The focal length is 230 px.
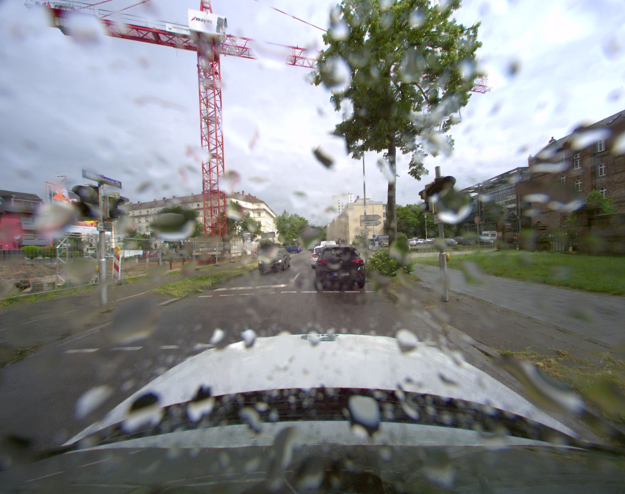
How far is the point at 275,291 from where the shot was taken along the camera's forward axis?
26.1 ft

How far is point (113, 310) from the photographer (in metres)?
6.03

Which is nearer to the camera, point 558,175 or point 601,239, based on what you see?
point 601,239

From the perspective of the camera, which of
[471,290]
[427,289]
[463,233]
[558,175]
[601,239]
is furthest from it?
[463,233]

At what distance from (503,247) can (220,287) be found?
853 inches

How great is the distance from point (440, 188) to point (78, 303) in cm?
1004

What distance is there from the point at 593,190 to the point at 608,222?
32828 millimetres

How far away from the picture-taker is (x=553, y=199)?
1820 inches

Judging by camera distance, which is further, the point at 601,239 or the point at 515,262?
the point at 601,239

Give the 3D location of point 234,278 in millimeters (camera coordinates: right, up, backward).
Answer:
(-4402, -1763, -12511)

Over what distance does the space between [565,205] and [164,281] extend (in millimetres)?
63657

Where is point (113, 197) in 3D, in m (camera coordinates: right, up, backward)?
(-5.21, 1.21, -6.00)

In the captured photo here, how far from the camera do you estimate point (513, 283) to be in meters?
6.86

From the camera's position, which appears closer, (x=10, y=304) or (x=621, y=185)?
(x=10, y=304)

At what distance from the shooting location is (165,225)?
142ft

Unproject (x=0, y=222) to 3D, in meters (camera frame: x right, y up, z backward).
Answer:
(-54.40, 3.94, -40.20)

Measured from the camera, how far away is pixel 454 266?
1147 cm

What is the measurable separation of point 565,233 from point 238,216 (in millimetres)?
38101

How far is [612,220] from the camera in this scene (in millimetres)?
11986

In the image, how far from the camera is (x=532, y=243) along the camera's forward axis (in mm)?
17377

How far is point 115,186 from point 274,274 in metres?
8.20

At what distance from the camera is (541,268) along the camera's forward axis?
844cm

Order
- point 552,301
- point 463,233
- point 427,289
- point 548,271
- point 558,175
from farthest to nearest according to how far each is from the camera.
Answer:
1. point 463,233
2. point 558,175
3. point 548,271
4. point 427,289
5. point 552,301
